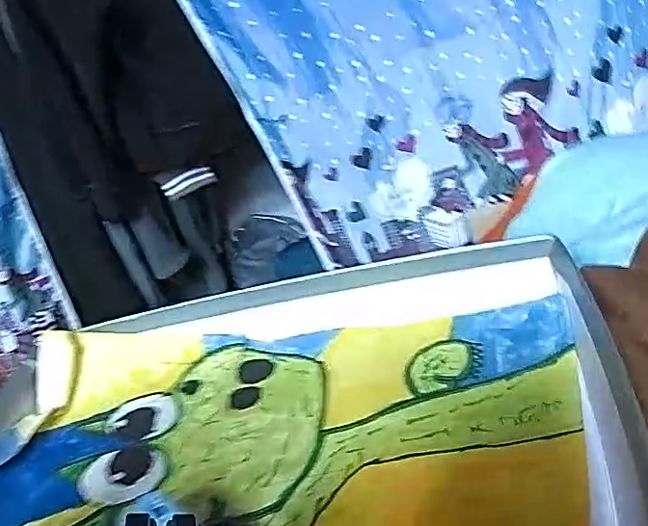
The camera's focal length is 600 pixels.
Give the depth of the surface at column 267, row 260 relative to the camera. Answer in cm. Answer in JSON.

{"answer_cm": 125.4}

Give the depth of the surface at column 126, row 26 relative to the camera. Answer in cm. Answer in JSON.

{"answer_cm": 78.8}

Give the depth of the surface at column 322, row 195 relative to the camera. Answer in cm. Answer in JSON.

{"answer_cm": 80.0}

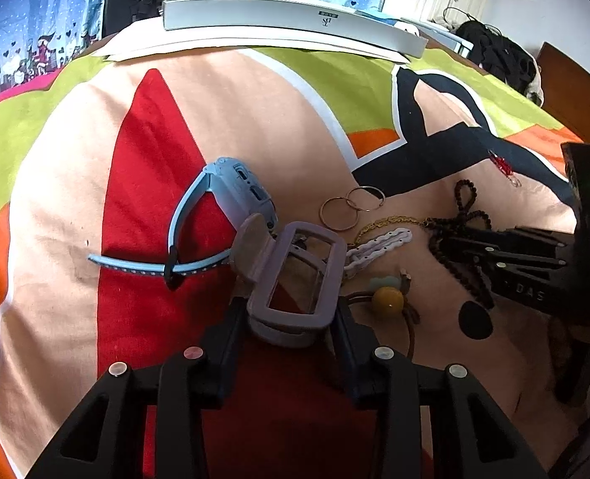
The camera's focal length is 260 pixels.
Give the depth of the surface at column 419, row 354 relative to the camera. Answer in cm. Answer in JSON.

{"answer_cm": 11.4}

Give the depth of the surface at column 264, row 323 relative to the camera. Answer in cm. Answer in JSON.

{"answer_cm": 9.8}

Give the depth of the surface at column 215, row 384 relative to the camera. Answer in cm. Answer in JSON.

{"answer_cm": 6.4}

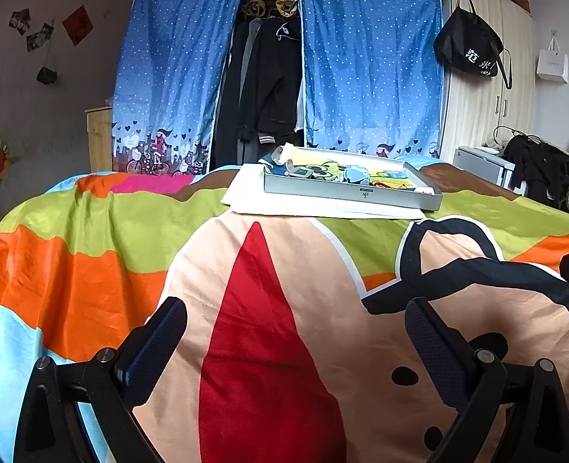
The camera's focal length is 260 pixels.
Give the depth of the surface at column 436, row 100 relative to the camera. Answer in cm. Answer in JSON.

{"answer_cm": 92.2}

Give the depth of the surface at column 220, row 211 relative to the camera. Answer in cm. Answer in JSON.

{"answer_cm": 42.1}

Give the depth of the surface at column 363, row 420 relative to the camera. Answer in cm. Answer in JSON.

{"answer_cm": 16.5}

